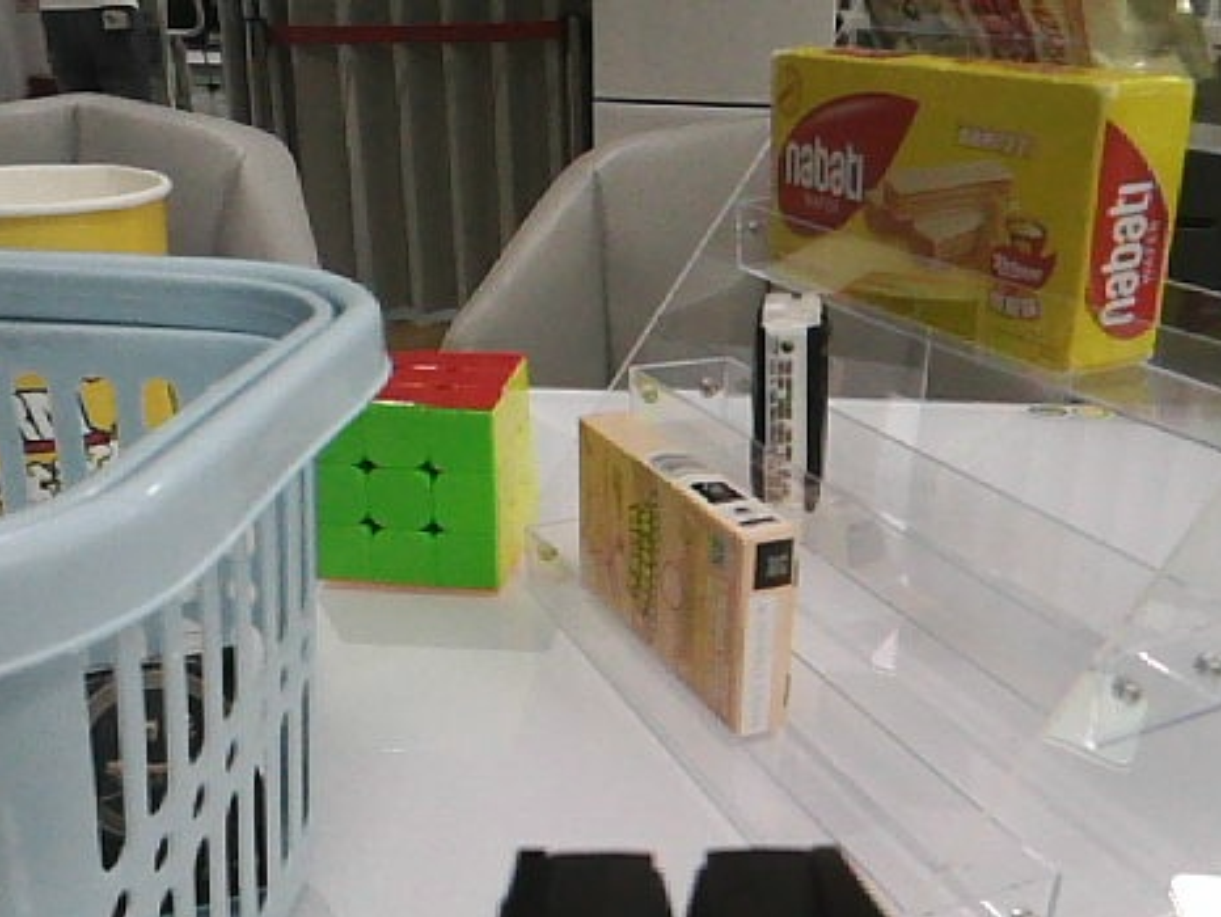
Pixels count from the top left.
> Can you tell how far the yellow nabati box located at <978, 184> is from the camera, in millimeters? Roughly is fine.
455 mm
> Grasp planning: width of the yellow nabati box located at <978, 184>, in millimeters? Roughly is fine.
93 mm
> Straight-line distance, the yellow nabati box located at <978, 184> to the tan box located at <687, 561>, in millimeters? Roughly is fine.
174 mm
